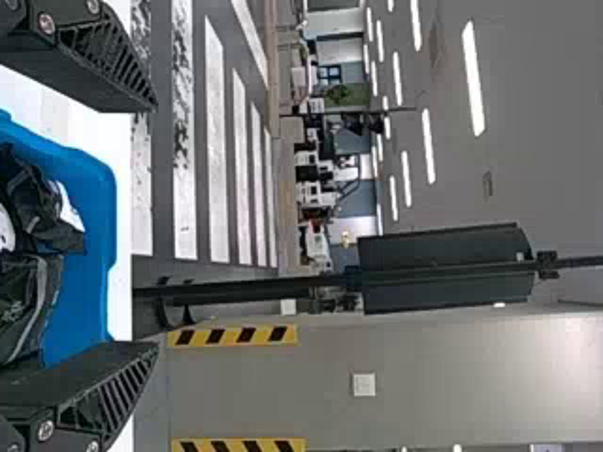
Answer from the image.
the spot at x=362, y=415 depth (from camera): 2.31 m
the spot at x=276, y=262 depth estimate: 6.77 m
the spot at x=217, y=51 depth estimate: 3.98 m
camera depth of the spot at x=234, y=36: 4.75 m
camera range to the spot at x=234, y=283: 1.74 m
